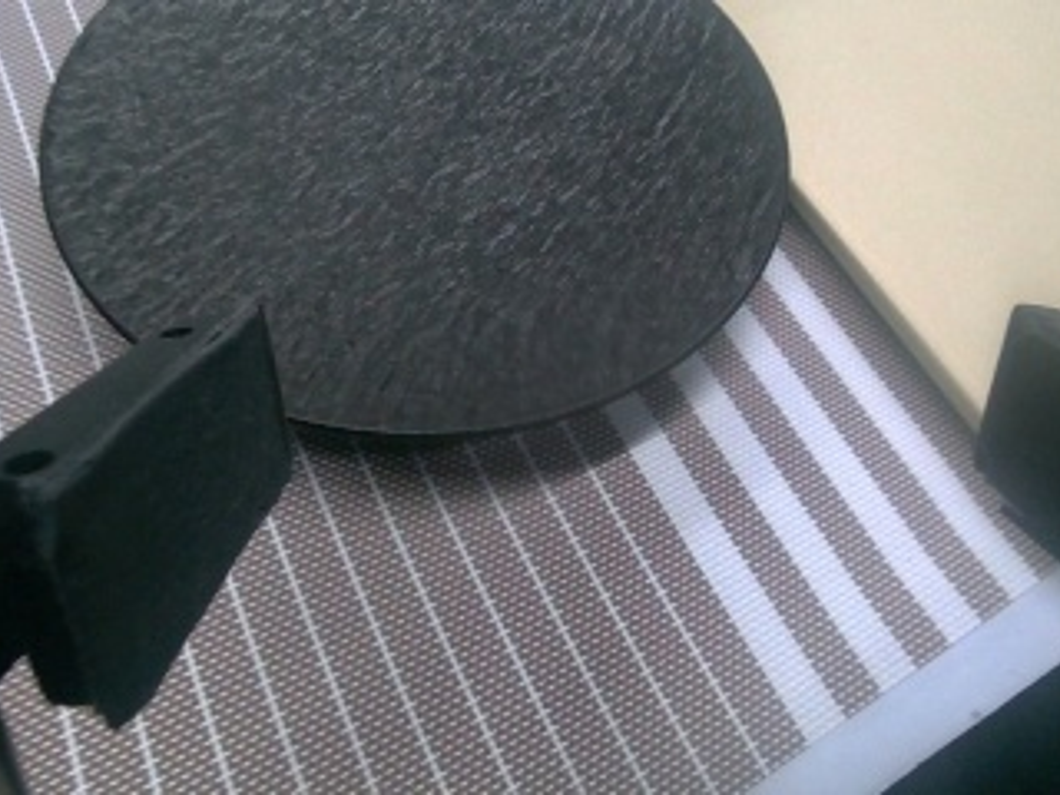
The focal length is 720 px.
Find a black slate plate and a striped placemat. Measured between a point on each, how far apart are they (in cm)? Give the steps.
Black slate plate: at (472, 177), depth: about 21.6 cm
Striped placemat: at (594, 604), depth: about 17.5 cm
Difference in the image plane: about 12.2 cm
Depth difference = 21.6 - 17.5 = 4.1 cm
Straight-line distance = sqrt(difference in the image plane^2 + depth difference^2) = sqrt(12.2^2 + 4.1^2) = 12.9 cm
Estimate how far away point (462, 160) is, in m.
0.218
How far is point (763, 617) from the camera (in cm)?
17.9
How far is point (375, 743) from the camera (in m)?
0.155
